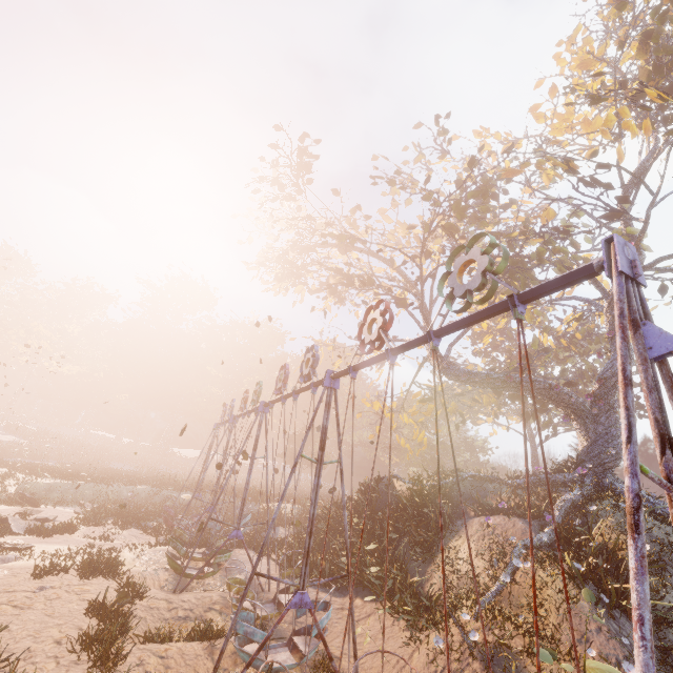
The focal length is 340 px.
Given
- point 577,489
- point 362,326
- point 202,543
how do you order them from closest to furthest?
1. point 362,326
2. point 577,489
3. point 202,543

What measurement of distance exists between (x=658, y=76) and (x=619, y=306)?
82.6 feet

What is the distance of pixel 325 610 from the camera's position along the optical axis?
832 centimetres

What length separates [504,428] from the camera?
4378cm

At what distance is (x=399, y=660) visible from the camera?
8.13 metres

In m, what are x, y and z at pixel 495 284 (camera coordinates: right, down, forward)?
(2.07, -0.68, 4.37)

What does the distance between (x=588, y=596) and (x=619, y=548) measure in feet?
26.1

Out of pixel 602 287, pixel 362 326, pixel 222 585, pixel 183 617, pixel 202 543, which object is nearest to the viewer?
pixel 362 326

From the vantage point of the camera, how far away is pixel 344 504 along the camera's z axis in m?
7.36

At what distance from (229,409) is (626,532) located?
18.5 metres

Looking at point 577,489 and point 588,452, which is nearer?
point 577,489

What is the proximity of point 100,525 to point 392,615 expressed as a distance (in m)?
15.2

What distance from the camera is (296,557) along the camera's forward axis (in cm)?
1391

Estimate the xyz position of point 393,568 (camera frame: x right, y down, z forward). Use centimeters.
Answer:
(203, 820, 1190)

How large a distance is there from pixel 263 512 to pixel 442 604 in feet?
57.9

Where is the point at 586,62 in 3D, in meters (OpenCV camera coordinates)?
(14.09, -15.45, 18.98)

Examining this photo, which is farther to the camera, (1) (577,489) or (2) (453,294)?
(1) (577,489)

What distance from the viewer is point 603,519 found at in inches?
468

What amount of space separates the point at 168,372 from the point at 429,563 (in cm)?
6222

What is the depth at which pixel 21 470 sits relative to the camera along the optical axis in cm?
2619

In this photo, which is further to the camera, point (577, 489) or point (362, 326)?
point (577, 489)

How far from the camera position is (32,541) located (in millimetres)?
13258

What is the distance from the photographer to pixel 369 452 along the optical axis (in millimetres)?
66375
